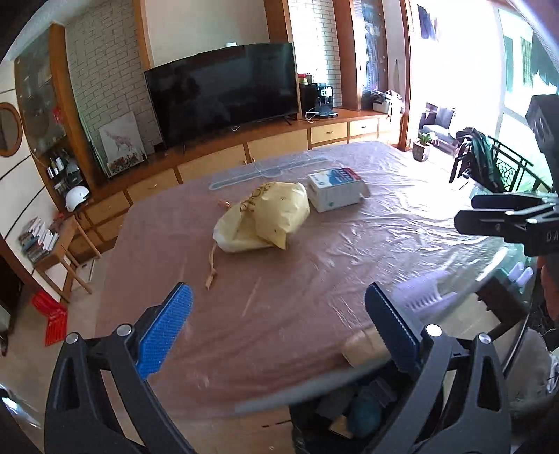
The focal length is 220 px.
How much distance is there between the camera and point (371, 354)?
0.14 meters

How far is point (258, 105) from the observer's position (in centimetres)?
159.3

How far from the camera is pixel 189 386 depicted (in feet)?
0.49

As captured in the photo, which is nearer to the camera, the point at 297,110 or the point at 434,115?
the point at 297,110

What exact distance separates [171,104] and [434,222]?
172.4cm

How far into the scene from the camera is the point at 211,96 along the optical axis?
1.39m

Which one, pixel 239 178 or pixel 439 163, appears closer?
pixel 239 178

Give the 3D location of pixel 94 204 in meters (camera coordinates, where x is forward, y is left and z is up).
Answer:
(1.252, 1.458, 0.194)

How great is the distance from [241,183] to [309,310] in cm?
28.7

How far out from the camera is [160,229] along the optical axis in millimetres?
336

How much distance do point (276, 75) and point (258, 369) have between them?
1909 mm

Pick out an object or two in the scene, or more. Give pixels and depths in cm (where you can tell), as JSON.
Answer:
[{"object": "black bin", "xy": [349, 411]}, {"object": "crumpled yellow paper bag", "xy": [265, 219], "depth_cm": 24.3}, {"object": "table", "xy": [349, 251], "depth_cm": 25.6}]

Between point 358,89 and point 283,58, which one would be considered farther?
point 358,89

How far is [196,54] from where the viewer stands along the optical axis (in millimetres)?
1105

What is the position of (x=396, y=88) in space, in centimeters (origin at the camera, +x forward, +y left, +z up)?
(183.7, -141.0, 165.2)

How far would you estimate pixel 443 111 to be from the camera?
2086 mm

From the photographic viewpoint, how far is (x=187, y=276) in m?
0.26

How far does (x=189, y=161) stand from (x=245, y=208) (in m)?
1.41
